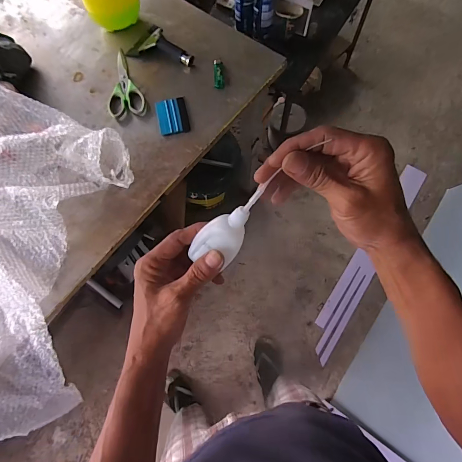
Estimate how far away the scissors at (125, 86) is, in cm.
81.2
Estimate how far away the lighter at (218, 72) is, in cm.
81.5
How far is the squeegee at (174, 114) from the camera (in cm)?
78.2
